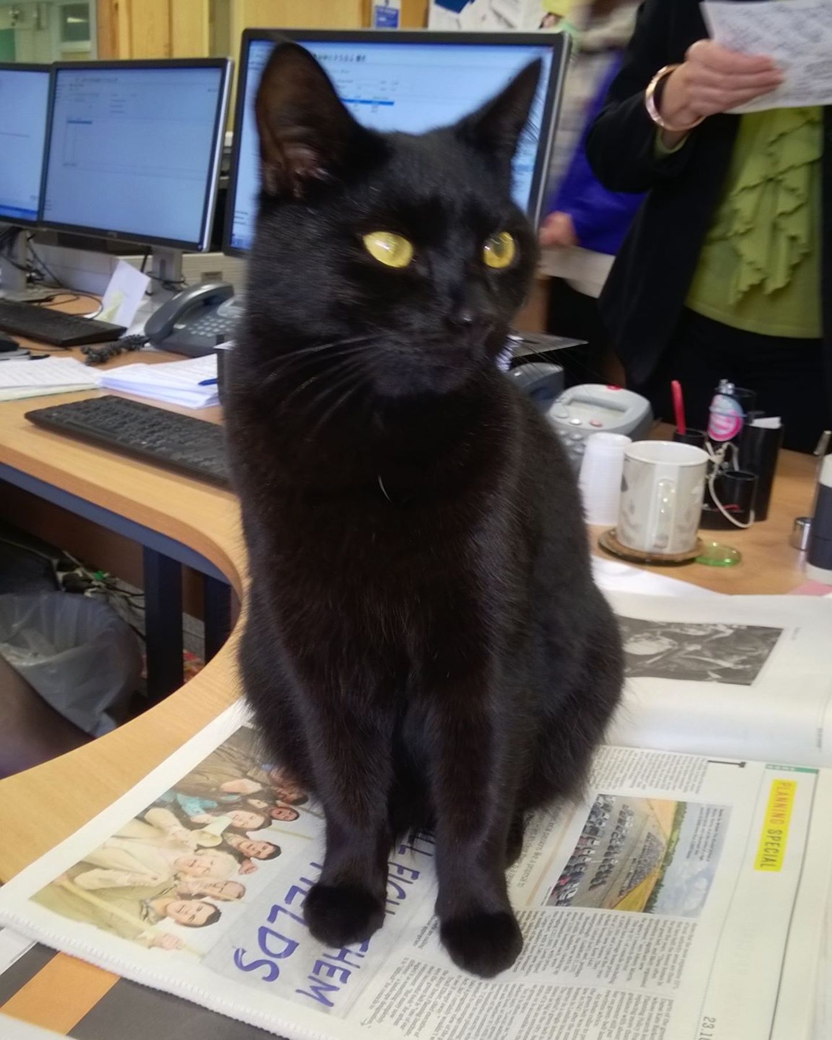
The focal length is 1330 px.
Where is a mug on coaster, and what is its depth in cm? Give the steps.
Position in the image: (661, 496)
Opposite edges: (652, 552), (670, 441)
Span in the image = sqrt((670 - 652)**2 + (552 - 441)**2) = 112 px
Actual span ~ 11.3 cm
Depth = focal length * actual span / span in the image = 1330 * 11.3 / 112 = 134.2 cm
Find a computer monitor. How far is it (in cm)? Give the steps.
Position in the image: (405, 98)
Opposite edges: (236, 119), (564, 73)
Span in the image = sqrt((564 - 236)**2 + (119 - 73)**2) = 331 px
Actual span ~ 41.1 cm
Depth = focal length * actual span / span in the image = 1330 * 41.1 / 331 = 165.1 cm
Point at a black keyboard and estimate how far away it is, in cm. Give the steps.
Position in the image: (143, 433)
Opposite edges: (28, 412), (223, 456)
Span in the image = sqrt((223 - 28)**2 + (456 - 412)**2) = 200 px
Actual span ~ 23.2 cm
Depth = focal length * actual span / span in the image = 1330 * 23.2 / 200 = 154.3 cm
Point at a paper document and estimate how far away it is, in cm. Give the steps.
Position in the image: (167, 381)
Opposite edges: (100, 379), (215, 383)
Span in the image = sqrt((215 - 100)**2 + (383 - 379)**2) = 115 px
Actual span ~ 15.1 cm
Depth = focal length * actual span / span in the image = 1330 * 15.1 / 115 = 174.6 cm
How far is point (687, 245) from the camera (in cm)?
155.9
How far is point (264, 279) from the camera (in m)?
1.03
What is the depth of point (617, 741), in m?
1.15
